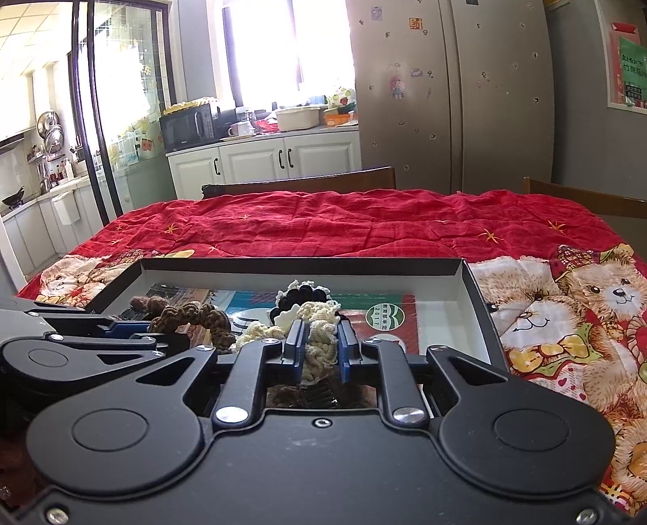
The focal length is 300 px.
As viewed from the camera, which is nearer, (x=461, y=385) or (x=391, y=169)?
(x=461, y=385)

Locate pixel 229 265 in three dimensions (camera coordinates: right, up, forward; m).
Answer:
(-0.084, -0.010, 0.266)

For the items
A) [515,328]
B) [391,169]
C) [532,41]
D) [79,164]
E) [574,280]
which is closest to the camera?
[515,328]

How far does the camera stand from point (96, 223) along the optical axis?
208.5 cm

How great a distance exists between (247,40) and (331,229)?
2197mm

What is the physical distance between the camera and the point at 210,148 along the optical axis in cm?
175.4

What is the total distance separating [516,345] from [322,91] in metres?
2.014

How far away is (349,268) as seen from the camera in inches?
9.60

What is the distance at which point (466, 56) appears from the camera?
93.0 cm

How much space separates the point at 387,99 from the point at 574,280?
1108mm

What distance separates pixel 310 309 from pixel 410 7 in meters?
1.318

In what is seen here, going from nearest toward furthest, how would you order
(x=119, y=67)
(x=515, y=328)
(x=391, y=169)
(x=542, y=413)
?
(x=542, y=413) → (x=515, y=328) → (x=391, y=169) → (x=119, y=67)

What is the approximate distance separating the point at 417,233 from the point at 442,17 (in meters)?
1.136

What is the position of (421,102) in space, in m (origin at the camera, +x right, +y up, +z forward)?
(0.408, 0.625, 1.077)

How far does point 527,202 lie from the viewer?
395 millimetres

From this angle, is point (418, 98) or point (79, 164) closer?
point (418, 98)

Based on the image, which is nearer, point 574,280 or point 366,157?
point 574,280

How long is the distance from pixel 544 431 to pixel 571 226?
15.93 inches

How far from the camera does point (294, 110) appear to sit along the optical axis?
5.256 feet

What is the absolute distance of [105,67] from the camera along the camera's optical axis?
1314mm

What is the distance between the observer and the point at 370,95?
111.2 centimetres

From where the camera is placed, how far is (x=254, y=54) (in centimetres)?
184.4

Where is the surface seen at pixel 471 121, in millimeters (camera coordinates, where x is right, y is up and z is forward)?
(625, 556, 1057)
